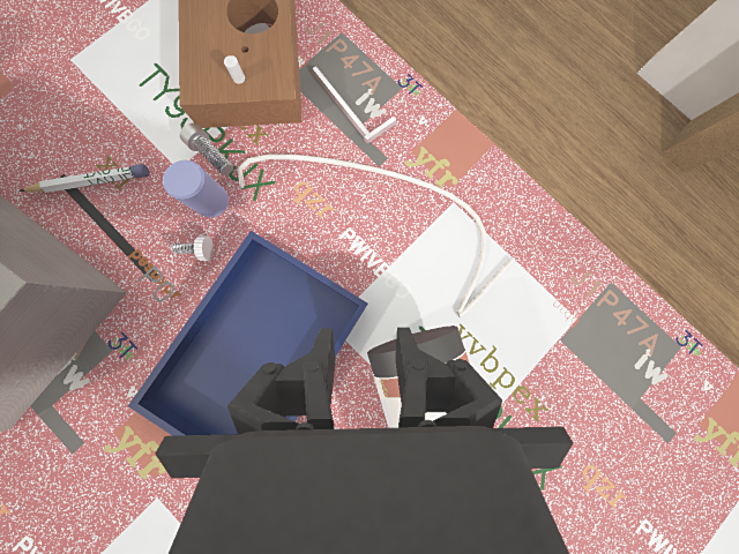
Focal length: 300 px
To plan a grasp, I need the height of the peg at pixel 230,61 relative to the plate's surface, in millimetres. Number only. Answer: 15
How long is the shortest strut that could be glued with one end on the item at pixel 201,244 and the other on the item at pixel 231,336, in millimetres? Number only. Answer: 18
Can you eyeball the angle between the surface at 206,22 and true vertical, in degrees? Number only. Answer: 90
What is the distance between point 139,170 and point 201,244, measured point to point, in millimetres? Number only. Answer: 84
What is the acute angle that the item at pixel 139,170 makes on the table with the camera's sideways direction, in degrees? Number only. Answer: 11
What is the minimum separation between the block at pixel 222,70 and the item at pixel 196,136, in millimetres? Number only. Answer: 4
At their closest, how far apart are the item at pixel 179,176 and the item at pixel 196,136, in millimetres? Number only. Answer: 8
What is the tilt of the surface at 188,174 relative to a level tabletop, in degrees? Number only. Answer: 0
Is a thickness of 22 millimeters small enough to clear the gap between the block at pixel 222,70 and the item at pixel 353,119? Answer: no
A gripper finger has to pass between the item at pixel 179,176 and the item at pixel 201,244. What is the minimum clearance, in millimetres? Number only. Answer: 18
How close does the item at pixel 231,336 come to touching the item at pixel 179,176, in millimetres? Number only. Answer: 35
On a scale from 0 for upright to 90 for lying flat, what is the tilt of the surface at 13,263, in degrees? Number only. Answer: 1
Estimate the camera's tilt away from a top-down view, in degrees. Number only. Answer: 8
